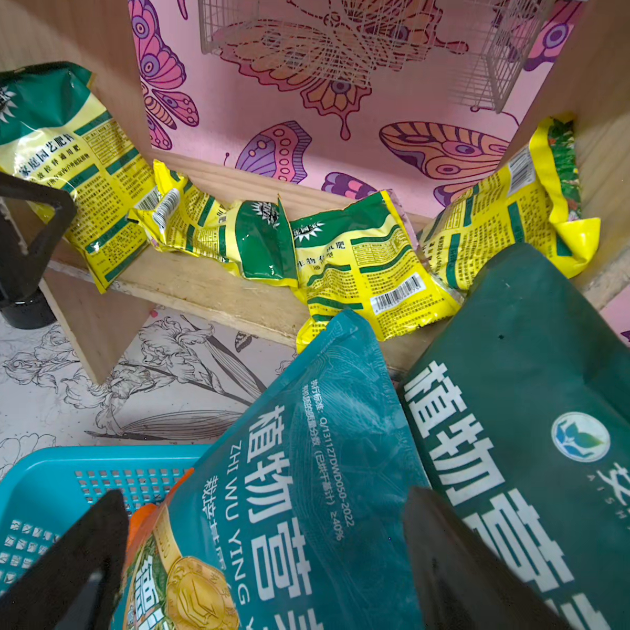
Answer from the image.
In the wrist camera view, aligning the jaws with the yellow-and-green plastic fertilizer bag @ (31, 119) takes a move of 162 millimetres left and 88 millimetres up.
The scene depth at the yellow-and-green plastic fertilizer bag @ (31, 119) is 236 millimetres.
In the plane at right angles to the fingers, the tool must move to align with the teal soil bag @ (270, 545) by 1 millimetre left and 97 millimetres down.
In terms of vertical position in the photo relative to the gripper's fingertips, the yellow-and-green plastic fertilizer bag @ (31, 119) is further up.
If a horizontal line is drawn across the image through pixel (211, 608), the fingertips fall above it.
